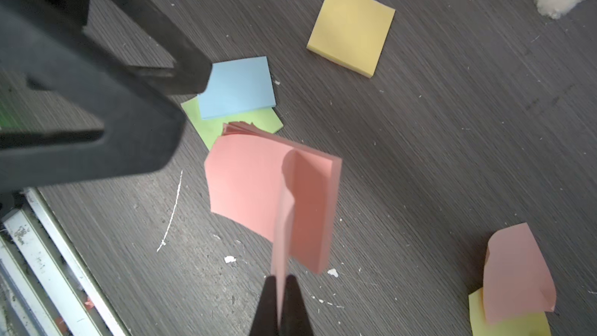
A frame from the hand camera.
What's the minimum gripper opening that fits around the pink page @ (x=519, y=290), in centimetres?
6.5 cm
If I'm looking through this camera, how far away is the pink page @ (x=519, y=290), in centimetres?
24.0 cm
